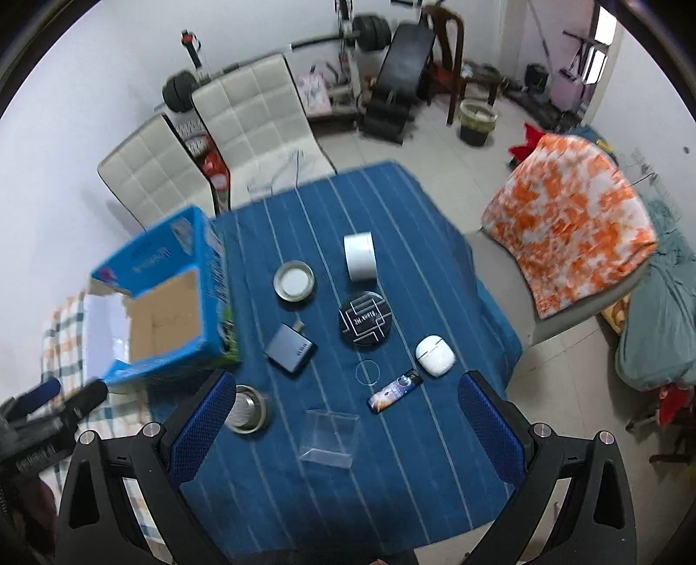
What's the distance between the point at (125, 224) and the point at (427, 384) (centimetres)? Tell me briefly. Answer: As the crow flies, the point at (125, 224) to the point at (427, 384) is 143.8 centimeters.
What's the distance between the point at (439, 451) and the point at (269, 144) (centimetres)? Tell me briefly. Answer: As the crow flies, the point at (439, 451) to the point at (269, 144) is 113.9 centimeters.
What's the distance between the point at (369, 489) and the point at (509, 143) (centimetres)? Tell me briefly. Answer: As the crow flies, the point at (369, 489) to the point at (509, 143) is 205.2 centimeters.
If I'm looking through this camera, how far away is the point at (369, 489) (centimetres)? Tell me briefly. Answer: The estimated depth of the point at (369, 489) from the camera is 29.2 centimeters.
What depth would a depth sensor at the camera report for the point at (269, 144) (centimetres)? Tell me briefly. Answer: The estimated depth of the point at (269, 144) from the camera is 94.6 centimeters.
